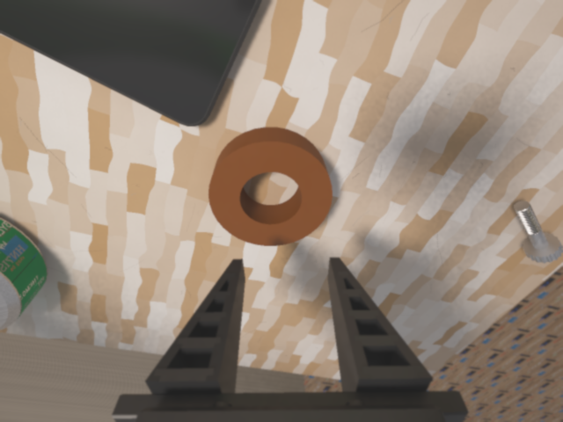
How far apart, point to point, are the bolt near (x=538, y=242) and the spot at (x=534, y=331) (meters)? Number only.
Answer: 1.798
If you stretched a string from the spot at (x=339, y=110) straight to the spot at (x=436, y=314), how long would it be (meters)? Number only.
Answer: 0.193
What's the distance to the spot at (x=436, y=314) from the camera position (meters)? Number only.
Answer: 0.250
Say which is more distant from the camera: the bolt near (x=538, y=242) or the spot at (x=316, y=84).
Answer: bolt near (x=538, y=242)
